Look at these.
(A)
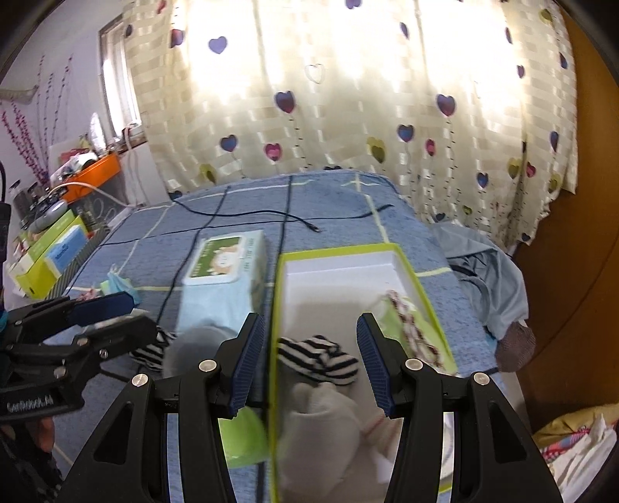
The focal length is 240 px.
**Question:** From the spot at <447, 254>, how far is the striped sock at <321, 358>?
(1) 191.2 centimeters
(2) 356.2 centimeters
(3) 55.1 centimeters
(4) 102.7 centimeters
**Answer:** (3)

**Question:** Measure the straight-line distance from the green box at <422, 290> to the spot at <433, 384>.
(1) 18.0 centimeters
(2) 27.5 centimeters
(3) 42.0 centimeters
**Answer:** (1)

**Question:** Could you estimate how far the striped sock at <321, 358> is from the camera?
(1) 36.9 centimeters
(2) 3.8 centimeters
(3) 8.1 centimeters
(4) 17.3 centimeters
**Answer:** (4)

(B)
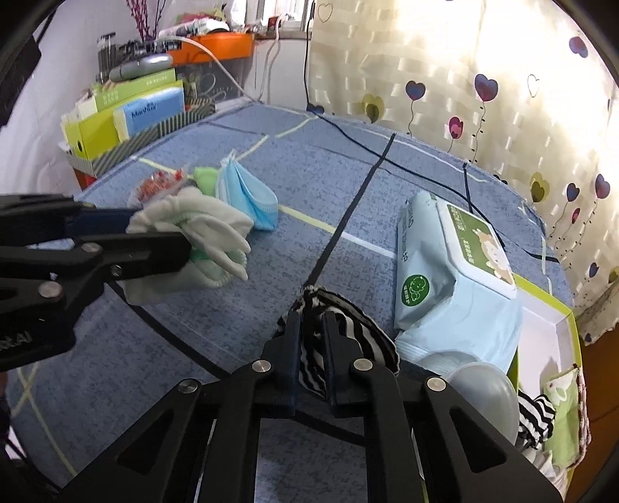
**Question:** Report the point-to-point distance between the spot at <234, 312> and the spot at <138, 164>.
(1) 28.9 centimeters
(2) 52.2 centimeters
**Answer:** (1)

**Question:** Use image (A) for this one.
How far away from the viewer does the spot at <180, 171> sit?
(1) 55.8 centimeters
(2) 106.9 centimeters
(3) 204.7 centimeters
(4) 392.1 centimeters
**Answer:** (1)

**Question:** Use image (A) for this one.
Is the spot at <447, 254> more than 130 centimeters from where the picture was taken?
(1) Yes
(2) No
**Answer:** (2)

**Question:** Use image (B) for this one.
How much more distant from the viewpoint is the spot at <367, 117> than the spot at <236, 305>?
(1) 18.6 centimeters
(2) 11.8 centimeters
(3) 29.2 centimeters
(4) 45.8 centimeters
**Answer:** (3)

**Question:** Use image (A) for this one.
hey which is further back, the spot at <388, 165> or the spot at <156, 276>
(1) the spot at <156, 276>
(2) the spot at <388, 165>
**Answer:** (2)

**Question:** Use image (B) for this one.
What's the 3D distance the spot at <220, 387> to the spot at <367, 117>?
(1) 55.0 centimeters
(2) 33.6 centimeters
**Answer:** (1)

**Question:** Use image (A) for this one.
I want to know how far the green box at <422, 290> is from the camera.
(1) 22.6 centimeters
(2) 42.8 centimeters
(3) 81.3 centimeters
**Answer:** (1)

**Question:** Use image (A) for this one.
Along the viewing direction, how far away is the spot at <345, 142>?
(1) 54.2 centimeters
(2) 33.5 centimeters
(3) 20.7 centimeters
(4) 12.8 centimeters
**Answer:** (1)

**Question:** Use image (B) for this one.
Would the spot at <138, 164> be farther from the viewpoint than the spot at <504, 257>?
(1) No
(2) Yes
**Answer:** (2)

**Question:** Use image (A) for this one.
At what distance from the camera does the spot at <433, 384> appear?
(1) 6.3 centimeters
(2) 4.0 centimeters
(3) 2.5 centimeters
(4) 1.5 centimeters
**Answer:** (1)

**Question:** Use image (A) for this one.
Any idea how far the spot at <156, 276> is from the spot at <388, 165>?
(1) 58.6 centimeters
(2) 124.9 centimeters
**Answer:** (1)

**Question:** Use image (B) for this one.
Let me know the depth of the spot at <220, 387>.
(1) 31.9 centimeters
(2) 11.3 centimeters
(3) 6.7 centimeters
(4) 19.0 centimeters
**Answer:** (3)

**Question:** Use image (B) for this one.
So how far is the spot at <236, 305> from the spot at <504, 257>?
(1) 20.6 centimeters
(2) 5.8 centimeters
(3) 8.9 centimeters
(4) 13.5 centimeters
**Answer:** (1)

